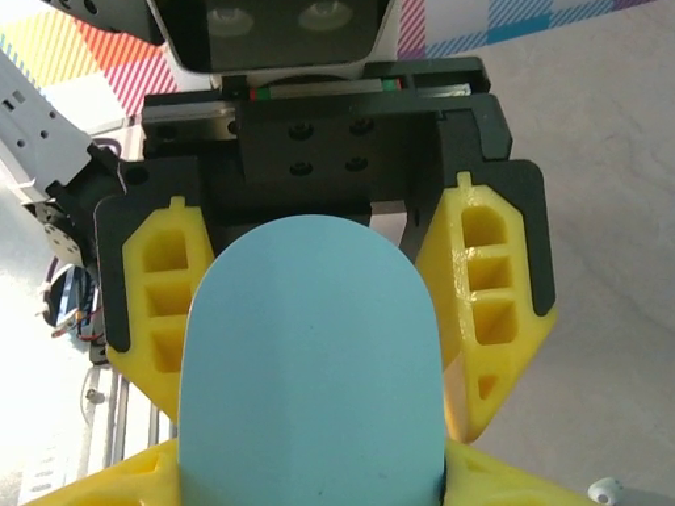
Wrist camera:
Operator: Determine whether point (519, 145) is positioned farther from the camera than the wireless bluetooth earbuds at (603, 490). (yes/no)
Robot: yes
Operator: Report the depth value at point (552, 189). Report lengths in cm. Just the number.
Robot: 51.2
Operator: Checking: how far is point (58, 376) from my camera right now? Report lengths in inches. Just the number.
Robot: 18.1
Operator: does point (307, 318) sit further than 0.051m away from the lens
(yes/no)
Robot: yes
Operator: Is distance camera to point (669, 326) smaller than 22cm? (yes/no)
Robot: no
